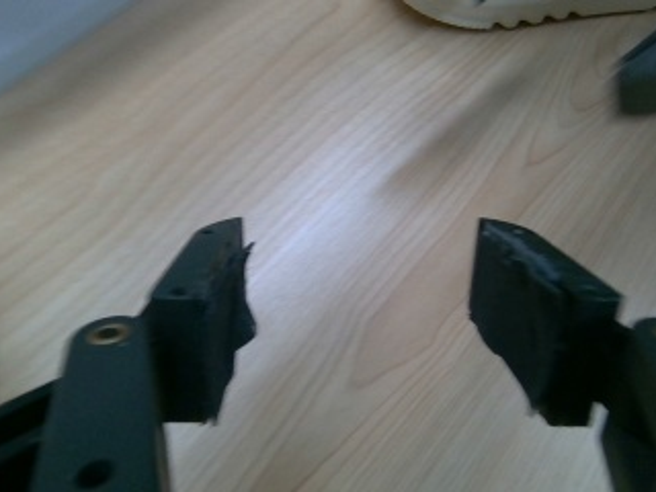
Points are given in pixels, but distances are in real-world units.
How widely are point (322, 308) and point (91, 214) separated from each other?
0.098 m

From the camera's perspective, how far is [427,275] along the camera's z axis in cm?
17.5

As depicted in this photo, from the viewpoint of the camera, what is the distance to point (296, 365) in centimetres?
15.6

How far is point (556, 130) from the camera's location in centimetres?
21.3

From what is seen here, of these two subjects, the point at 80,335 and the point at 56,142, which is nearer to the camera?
the point at 80,335

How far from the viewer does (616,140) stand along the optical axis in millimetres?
214

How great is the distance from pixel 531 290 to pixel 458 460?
9.2 cm

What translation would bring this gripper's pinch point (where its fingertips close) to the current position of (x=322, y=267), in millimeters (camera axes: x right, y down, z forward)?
(-9, 6, 61)

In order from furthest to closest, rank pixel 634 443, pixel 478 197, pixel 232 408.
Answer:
pixel 478 197 > pixel 232 408 > pixel 634 443

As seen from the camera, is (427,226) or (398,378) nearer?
(398,378)

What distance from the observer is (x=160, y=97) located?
0.656 feet

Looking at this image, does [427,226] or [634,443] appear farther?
[427,226]

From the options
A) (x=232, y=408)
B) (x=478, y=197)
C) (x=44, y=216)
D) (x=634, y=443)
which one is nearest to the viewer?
(x=634, y=443)

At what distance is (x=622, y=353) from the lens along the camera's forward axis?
72 mm

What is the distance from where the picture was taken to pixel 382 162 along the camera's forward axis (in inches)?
7.72

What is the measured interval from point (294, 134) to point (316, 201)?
0.117ft

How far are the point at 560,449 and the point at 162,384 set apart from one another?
14.2 cm

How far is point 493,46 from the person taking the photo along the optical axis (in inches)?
9.22

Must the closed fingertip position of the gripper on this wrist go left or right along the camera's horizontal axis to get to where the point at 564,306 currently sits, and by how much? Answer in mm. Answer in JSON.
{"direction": "right", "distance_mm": 32}

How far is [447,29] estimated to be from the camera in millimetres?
236

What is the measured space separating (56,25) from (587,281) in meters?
0.240

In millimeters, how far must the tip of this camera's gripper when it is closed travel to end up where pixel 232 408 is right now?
75

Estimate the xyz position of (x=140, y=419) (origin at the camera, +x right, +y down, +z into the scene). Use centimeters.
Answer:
(-2.3, 2.1, 5.3)

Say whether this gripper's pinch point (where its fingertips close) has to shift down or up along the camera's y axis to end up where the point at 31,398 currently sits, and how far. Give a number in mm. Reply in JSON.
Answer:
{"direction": "down", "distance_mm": 21}

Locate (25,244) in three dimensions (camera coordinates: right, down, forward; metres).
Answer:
(-0.115, 0.000, 0.165)

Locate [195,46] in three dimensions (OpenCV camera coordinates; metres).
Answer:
(-0.065, -0.098, 0.215)

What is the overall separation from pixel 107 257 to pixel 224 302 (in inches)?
4.16
